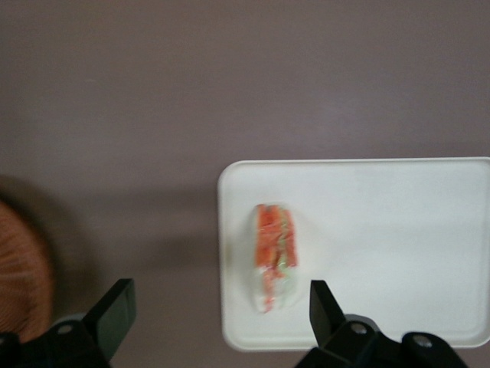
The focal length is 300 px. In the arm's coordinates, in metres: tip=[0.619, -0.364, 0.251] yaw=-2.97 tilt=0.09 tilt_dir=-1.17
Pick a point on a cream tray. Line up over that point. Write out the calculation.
Cream tray: pixel (398, 231)
Where the gripper would land: (240, 212)
Gap right in the picture ≈ 0.216 m
Gap up in the picture ≈ -0.029 m
Picture right, in the arm's axes = (cos(yaw), sin(yaw)) = (cos(-2.97), sin(-2.97)) = (-0.985, -0.171)
Picture up, in the arm's axes = (-sin(yaw), cos(yaw)) = (0.171, -0.985)
Move = gap right × picture right + gap up × picture up = 0.216 × (-0.985, -0.171) + (-0.029) × (0.171, -0.985) = (-0.218, -0.008) m
Goal = tip + move = (0.619, -0.364) + (-0.218, -0.008) = (0.401, -0.372) m
Length of the move = √((-0.218)² + (-0.008)²) = 0.218 m
Already lined up (within 0.02 m)? 0.218 ≥ 0.02, so no
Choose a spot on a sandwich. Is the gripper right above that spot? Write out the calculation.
Sandwich: pixel (276, 254)
Where the gripper would land: (240, 212)
Gap right in the picture ≈ 0.044 m
Gap up in the picture ≈ -0.044 m
Picture right, in the arm's axes = (cos(yaw), sin(yaw)) = (cos(-2.97), sin(-2.97)) = (-0.985, -0.171)
Picture up, in the arm's axes = (-sin(yaw), cos(yaw)) = (0.171, -0.985)
Move = gap right × picture right + gap up × picture up = 0.044 × (-0.985, -0.171) + (-0.044) × (0.171, -0.985) = (-0.051, 0.036) m
Goal = tip + move = (0.619, -0.364) + (-0.051, 0.036) = (0.568, -0.328) m
Length of the move = √((-0.051)² + 0.036²) = 0.062 m
Lined up (within 0.02 m)? 0.062 ≥ 0.02, so no
